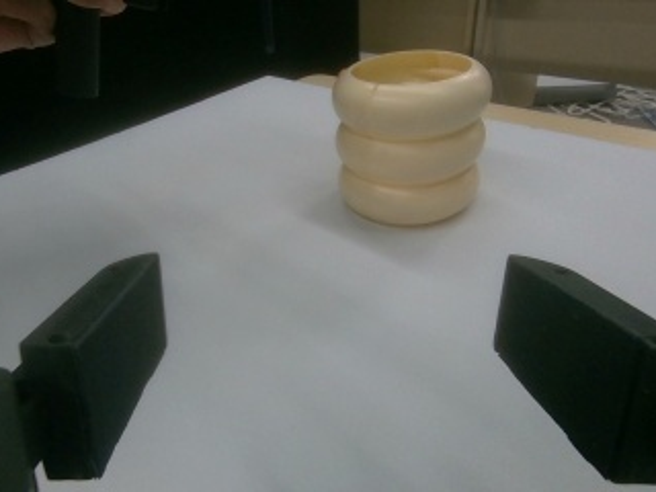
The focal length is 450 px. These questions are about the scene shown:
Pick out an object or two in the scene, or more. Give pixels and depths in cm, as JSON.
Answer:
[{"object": "cream ribbed cup", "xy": [411, 132], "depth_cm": 27.7}]

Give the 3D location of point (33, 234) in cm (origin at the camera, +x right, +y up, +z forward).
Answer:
(-24.7, 0.9, 35.2)

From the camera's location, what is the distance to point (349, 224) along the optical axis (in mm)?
333

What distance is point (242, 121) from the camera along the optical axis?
51.7 cm

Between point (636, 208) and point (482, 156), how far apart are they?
4.79 inches

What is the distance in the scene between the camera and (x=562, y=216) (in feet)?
1.06

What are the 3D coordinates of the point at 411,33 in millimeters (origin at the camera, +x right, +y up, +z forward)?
(312, 810, 1727)

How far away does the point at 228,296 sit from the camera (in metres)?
0.28

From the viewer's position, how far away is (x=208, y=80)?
944 millimetres

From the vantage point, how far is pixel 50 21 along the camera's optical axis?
23.1cm

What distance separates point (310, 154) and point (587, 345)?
374mm

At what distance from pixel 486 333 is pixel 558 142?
252 mm

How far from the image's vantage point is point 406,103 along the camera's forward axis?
26.7cm

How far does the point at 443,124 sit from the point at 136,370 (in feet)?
0.79

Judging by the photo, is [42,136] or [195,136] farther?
[42,136]

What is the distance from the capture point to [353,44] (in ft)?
4.40

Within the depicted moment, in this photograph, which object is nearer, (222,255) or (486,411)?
(486,411)
